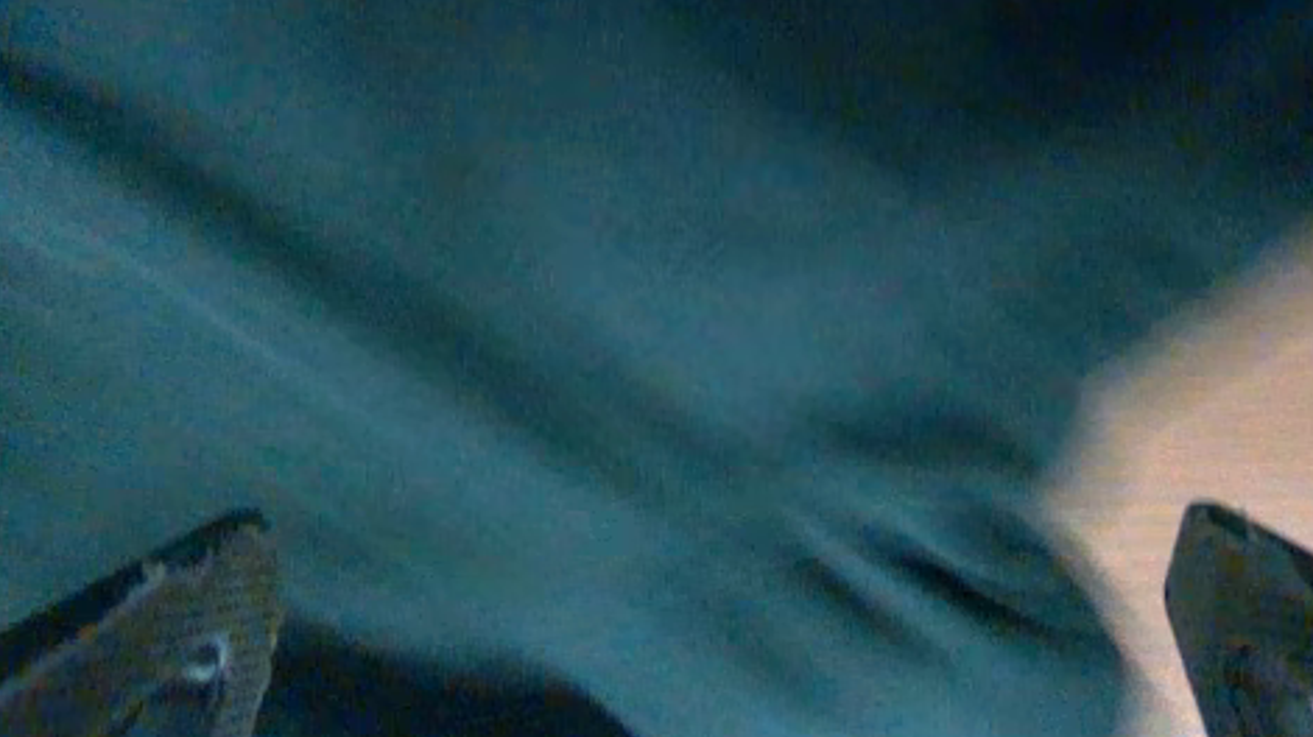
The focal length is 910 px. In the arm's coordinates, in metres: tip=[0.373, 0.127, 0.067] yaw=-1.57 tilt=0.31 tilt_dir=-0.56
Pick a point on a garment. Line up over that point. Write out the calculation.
Garment: at (546, 154)
Going straight down, the gripper lands at: (648, 365)
Gap right in the picture ≈ -0.018 m
Gap up in the picture ≈ 0.040 m
Picture right, in the arm's axes = (cos(yaw), sin(yaw)) = (cos(-1.57), sin(-1.57)) = (0.001, -1.000)
Picture up, in the arm's axes = (-sin(yaw), cos(yaw)) = (1.000, 0.001)
Move = gap right × picture right + gap up × picture up = -0.018 × (0.001, -1.000) + 0.040 × (1.000, 0.001) = (0.040, 0.018) m
New position = tip + move = (0.373, 0.127) + (0.040, 0.018) = (0.413, 0.145) m
Distance to move = √(0.040² + 0.018²) = 0.044 m
Lined up before the move (within 0.02 m)? 0.044 ≥ 0.02, so no
